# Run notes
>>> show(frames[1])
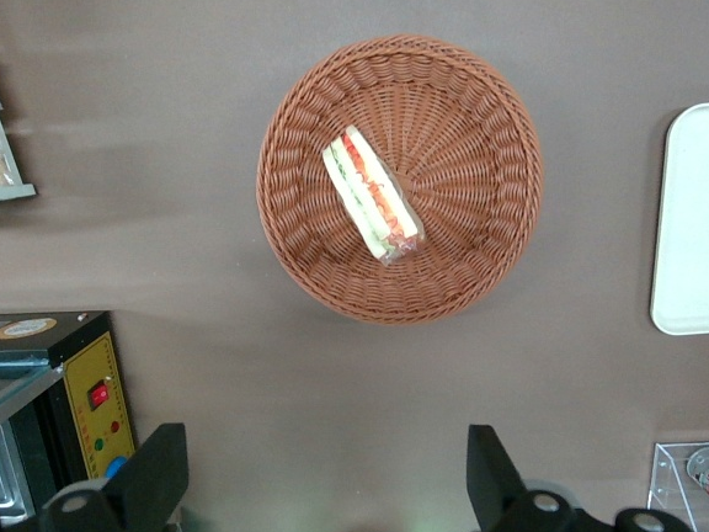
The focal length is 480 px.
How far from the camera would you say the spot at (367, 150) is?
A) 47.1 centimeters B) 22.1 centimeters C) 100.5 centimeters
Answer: A
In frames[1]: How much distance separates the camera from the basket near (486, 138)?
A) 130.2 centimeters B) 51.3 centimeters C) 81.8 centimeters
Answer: B
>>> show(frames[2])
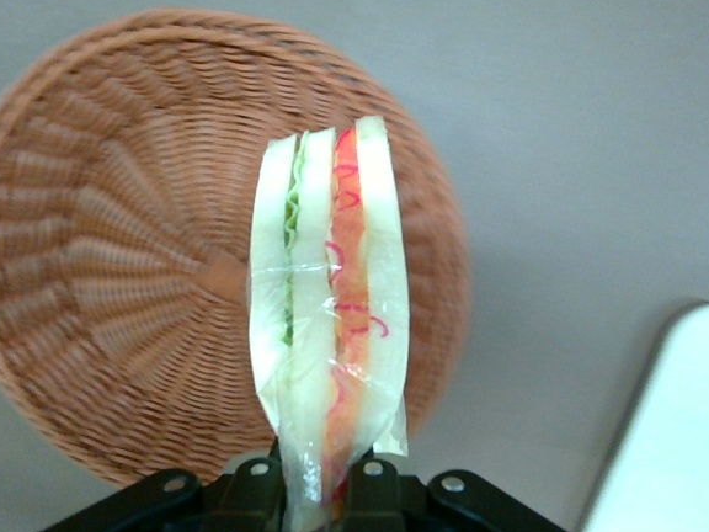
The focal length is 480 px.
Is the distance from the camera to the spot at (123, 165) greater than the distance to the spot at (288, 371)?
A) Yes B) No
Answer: A
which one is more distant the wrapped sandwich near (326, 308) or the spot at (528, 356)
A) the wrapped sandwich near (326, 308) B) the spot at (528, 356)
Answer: B
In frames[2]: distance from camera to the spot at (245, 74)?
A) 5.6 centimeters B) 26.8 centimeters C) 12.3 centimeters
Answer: B
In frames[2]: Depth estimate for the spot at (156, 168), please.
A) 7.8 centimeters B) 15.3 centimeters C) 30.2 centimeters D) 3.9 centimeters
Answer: C
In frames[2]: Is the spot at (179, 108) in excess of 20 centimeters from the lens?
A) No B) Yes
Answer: B
